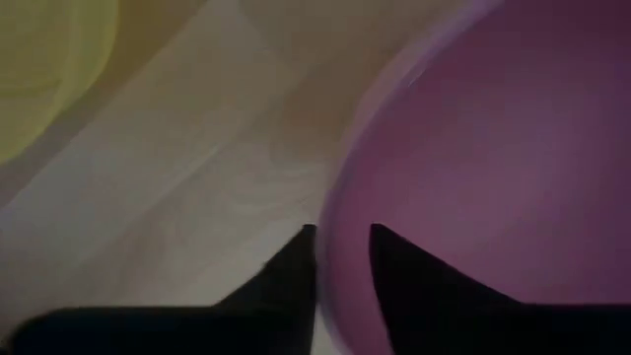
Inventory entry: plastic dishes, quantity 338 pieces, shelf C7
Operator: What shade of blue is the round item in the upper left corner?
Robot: It isn't blue; it is yellow.
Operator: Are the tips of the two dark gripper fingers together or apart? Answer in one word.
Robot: Apart
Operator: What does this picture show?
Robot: A dim, blurry close-up shows two dark gripper fingers at the rim of a large pinkish-purple round item, with a smaller yellow round item nearby on a pale brown surface.
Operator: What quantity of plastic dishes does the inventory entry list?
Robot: The entry lists 338 pieces.
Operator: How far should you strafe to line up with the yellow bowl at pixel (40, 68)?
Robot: 11.4 centimetres left
